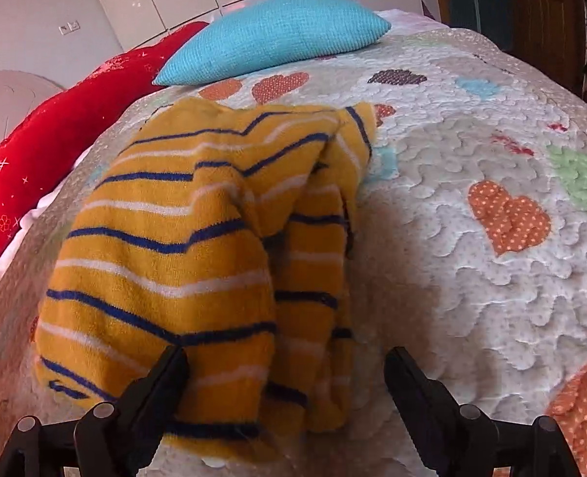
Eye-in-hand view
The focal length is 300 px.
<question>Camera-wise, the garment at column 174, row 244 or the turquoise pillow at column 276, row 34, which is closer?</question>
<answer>The garment is closest.</answer>
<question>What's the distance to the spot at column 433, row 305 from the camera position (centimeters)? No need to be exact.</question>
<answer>13 cm, roughly.</answer>
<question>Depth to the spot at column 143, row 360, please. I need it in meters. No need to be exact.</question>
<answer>Around 0.11 m.</answer>
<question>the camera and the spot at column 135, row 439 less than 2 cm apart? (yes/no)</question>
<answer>no</answer>
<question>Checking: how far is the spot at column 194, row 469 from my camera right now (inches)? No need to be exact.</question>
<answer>Depth: 4 in.</answer>
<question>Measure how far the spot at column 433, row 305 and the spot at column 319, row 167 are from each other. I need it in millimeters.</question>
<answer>97 mm</answer>
